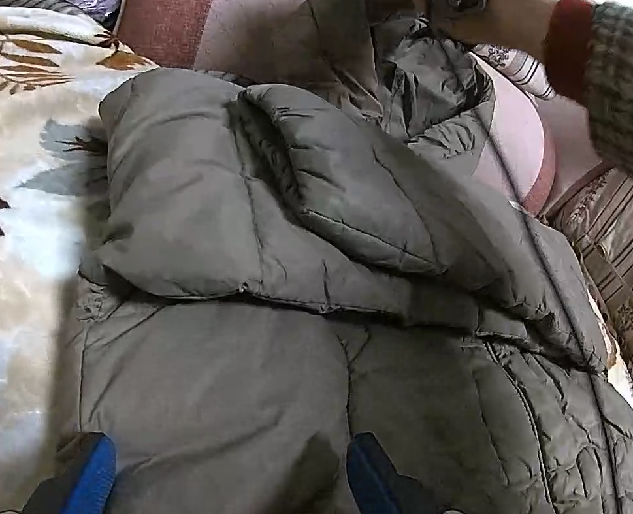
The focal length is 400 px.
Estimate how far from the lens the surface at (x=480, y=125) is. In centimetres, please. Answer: 45.9 centimetres.
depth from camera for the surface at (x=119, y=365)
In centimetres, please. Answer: 10.5 centimetres.
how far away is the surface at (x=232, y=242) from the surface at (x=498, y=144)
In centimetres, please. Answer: 62.4 centimetres.
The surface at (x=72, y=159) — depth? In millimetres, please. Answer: 207 millimetres.
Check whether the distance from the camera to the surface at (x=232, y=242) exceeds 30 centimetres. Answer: No.
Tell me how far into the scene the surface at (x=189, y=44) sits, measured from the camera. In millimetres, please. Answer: 411 millimetres.
